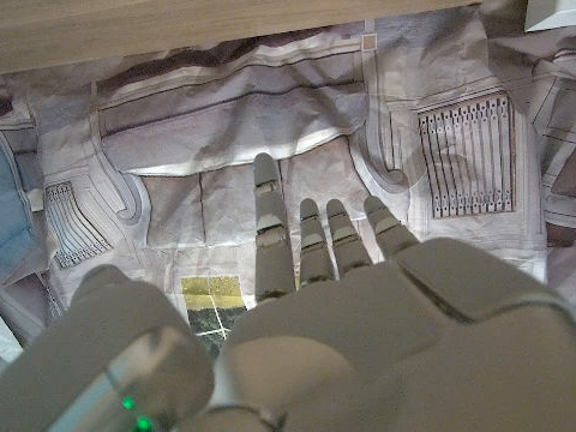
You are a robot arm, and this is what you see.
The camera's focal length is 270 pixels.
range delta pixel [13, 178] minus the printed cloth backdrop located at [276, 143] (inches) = 7.0
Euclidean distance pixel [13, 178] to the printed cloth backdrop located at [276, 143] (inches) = 28.0
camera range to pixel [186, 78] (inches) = 21.2
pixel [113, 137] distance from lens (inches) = 22.4
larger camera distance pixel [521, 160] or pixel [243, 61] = pixel [243, 61]
